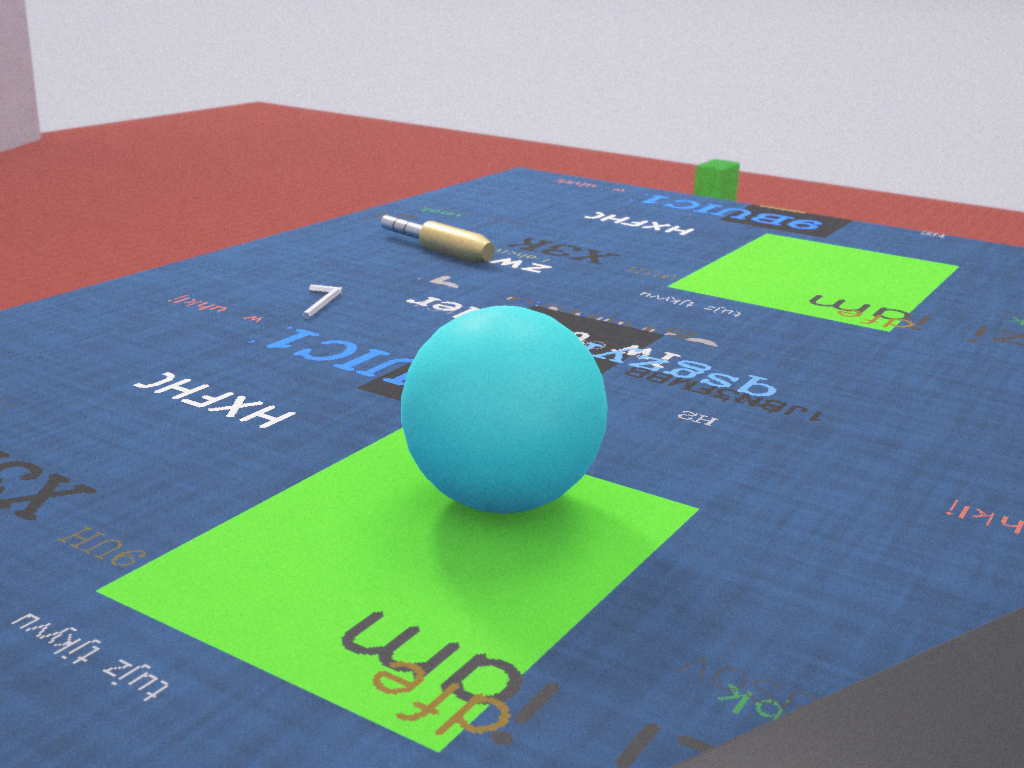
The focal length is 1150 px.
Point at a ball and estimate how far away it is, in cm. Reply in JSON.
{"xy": [504, 409], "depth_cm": 25.4}
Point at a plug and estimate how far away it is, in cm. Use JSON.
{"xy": [444, 239], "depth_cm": 49.2}
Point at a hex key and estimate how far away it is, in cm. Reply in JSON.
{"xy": [324, 301], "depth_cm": 42.6}
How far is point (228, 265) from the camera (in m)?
0.47
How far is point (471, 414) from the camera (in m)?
0.26
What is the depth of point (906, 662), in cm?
21.6
